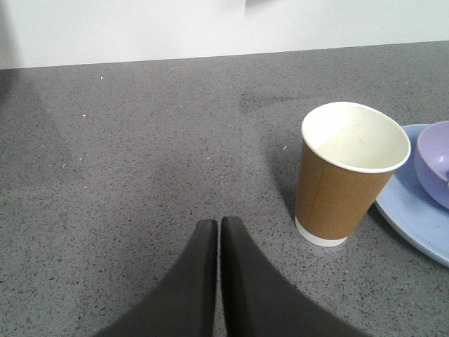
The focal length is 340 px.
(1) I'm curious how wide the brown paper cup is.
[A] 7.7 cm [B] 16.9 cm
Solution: A
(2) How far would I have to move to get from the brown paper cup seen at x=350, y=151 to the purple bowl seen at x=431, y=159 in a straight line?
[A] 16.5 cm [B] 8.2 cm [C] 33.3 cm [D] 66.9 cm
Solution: A
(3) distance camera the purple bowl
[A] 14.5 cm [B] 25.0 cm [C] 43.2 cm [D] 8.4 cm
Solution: C
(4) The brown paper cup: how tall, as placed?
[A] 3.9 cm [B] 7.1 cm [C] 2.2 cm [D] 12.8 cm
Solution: D
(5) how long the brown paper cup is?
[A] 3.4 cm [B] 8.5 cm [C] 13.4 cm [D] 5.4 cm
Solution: C
